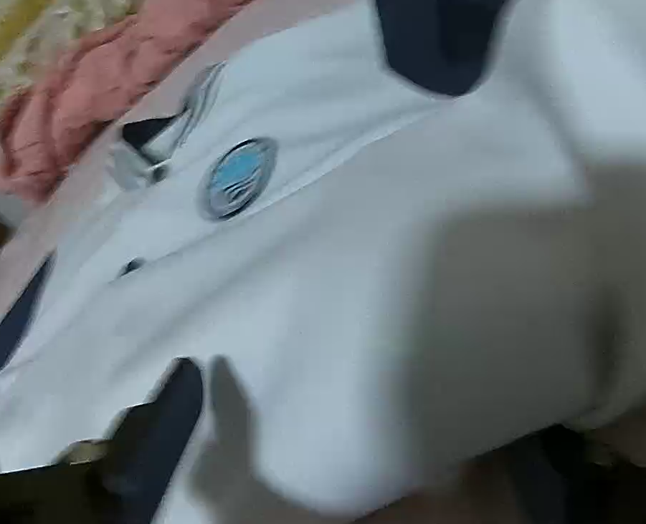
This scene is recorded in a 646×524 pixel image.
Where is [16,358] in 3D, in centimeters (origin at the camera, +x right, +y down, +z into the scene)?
(-30.5, 9.8, 35.2)

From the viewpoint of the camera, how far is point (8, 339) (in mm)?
401

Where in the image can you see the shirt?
[380,208]

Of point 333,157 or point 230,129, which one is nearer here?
point 333,157

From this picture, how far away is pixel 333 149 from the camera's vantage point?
0.219 metres

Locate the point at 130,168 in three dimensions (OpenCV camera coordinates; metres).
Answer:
(-0.198, -0.094, 0.415)

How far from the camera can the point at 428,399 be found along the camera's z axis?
0.079 meters

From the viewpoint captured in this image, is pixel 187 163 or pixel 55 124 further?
pixel 55 124

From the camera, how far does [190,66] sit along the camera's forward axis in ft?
2.008

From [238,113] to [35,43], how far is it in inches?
38.95

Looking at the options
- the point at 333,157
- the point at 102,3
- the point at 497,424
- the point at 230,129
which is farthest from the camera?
the point at 102,3

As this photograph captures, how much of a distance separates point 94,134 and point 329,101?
2.429ft

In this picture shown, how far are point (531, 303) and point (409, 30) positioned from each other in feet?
0.779

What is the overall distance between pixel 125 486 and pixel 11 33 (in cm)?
126.1

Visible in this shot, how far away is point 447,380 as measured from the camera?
0.077 meters

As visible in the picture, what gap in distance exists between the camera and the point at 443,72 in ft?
0.665

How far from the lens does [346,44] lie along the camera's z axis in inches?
11.74

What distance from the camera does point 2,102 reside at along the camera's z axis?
89.8 cm
